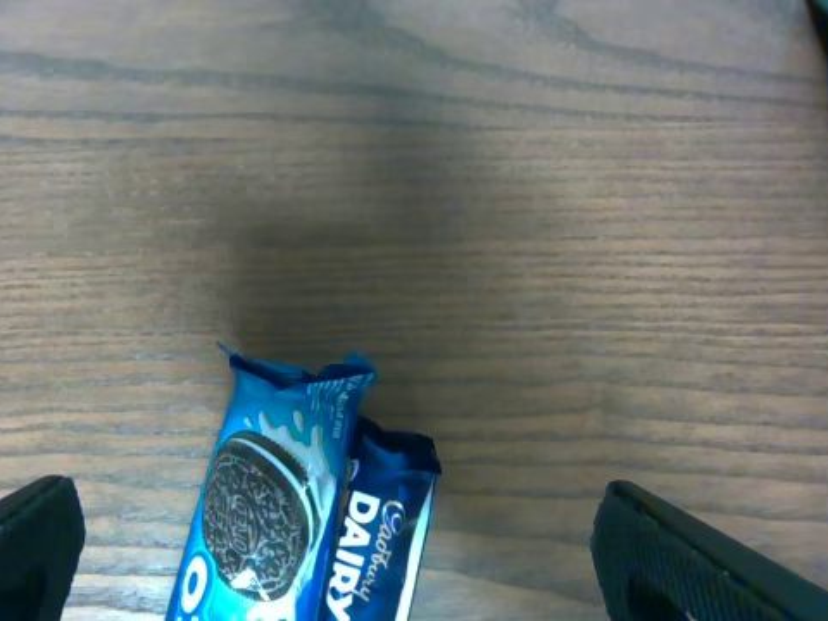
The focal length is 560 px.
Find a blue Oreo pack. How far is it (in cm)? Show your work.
Pixel: (257, 549)
Endpoints: (207, 475), (336, 506)
Size in the image = sqrt((336 - 207)^2 + (506 - 475)^2) = 133 px
Physical size ≈ 4.2 cm
Depth = focal length * physical size / size in the image = 560 * 4.2 / 133 = 17.7 cm
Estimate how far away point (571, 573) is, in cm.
20.5
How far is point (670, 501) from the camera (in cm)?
21.1
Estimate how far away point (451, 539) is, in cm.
20.7
